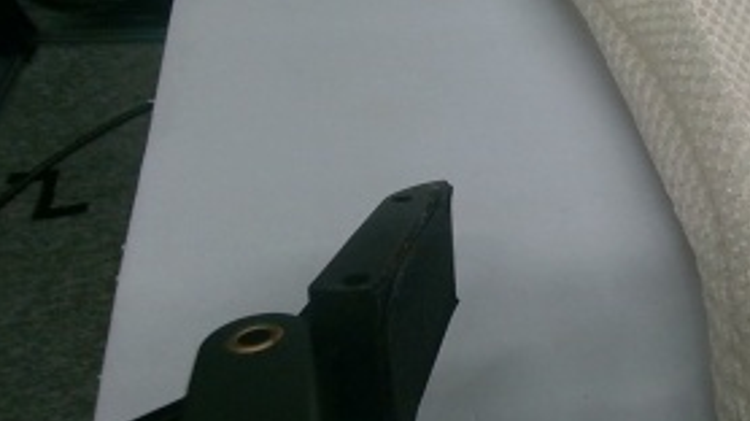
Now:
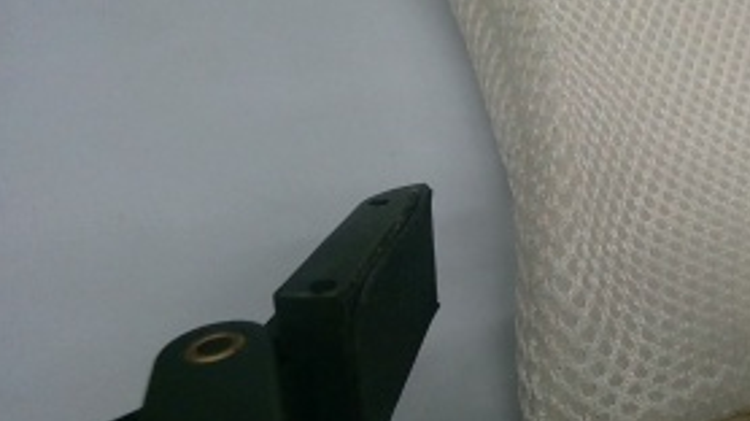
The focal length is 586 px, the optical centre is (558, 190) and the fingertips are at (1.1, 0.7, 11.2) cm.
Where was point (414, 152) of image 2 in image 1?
[581, 210]
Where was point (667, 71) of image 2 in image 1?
out of view
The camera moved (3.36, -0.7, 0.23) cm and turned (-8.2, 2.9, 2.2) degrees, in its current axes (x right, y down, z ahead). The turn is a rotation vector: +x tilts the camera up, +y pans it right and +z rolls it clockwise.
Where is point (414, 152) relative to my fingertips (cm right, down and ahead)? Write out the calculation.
Match in image 1: (581, 210)
Lens distortion: small
Corrected for the turn = (581, 210) rotated by (8.2, -2.9, -2.2) degrees = (550, 126)
Shift in x = 550 - 414 = 136 px
Pixels from centre = 550 - 558 = -8 px
Depth = (focal length × move right - pixels from centre × move ahead) / shift = (586 × 3.36 - (-8) × 0.23) / 136 = (1968.96 - (-1.84)) / 136 = 1970.8 / 136 = 14.5 cm
Right of the camera = (x - centre x) × depth / focal length = (414 - 558) × 14.5 / 586 = -3.6 cm
Down from the camera = (y - centre y) × depth / focal length = (152 - 190) × 14.5 / 586 = -0.9 cm
From the fingertips = (right, down, depth) - fingertips = (-3.6, -0.9, 14.5) - (1.1, 0.7, 11.2) = (-4.7, -1.6, 3.3) cm
Would closing now pinch that exact spot? no
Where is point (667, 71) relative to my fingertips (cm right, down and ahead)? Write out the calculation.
Match in image 1: out of view, so can't triangulate
Depth by eye ≈ 16.6 cm
Right of the camera = (x - centre x) × depth / focal length = (667 - 558) × 16.6 / 586 = 3.1 cm
Down from the camera = (y - centre y) × depth / focal length = (71 - 190) × 16.6 / 586 = -3.4 cm
From the fingertips = (right, down, depth) - fingertips = (3.1, -3.4, 16.6) - (1.1, 0.7, 11.2) = (2.0, -4.1, 5.4) cm
Would closing now pinch that exact spot? no
